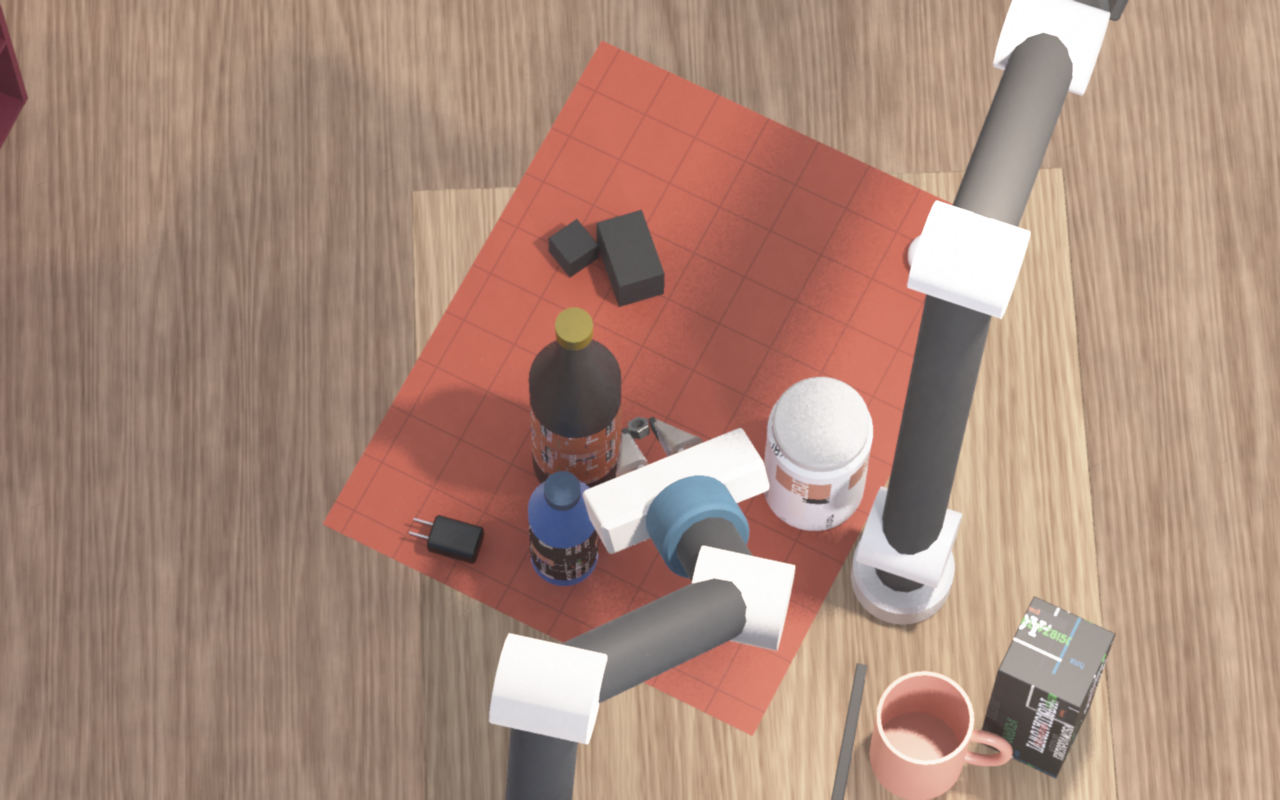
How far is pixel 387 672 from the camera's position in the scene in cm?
447.8

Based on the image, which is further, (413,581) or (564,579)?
(413,581)

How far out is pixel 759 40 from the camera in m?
4.75

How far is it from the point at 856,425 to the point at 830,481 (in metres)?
0.05

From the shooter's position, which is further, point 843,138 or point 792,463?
point 843,138

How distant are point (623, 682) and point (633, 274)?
0.68 m

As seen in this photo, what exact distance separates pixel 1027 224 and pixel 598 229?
14.93 inches

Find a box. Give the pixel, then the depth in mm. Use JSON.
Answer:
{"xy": [630, 258], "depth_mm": 3665}

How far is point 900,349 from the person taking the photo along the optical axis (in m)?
3.69

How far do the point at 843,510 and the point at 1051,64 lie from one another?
568 mm

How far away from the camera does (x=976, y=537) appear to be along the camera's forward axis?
3623 mm

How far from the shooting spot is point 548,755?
3.06 meters

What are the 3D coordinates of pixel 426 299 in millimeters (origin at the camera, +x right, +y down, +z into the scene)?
(-186, -87, 3701)

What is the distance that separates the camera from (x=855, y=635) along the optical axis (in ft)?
11.78

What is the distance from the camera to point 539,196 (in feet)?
12.26

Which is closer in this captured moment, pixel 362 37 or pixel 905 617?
pixel 905 617

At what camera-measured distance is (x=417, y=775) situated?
4437mm

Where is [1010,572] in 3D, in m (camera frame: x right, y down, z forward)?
(0.315, 0.146, 3.612)

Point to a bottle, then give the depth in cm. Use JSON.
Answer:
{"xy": [561, 531], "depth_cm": 349.3}
